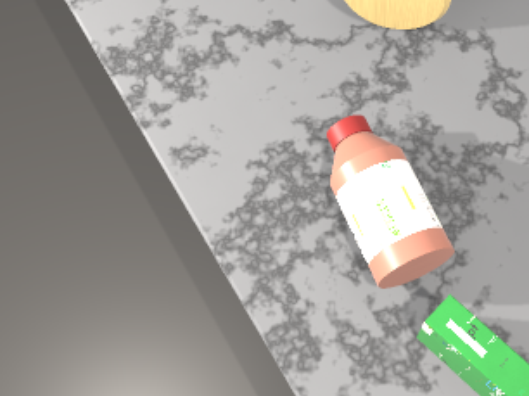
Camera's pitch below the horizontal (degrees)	66
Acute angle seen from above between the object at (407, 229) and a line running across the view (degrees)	69
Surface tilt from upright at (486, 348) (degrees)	90
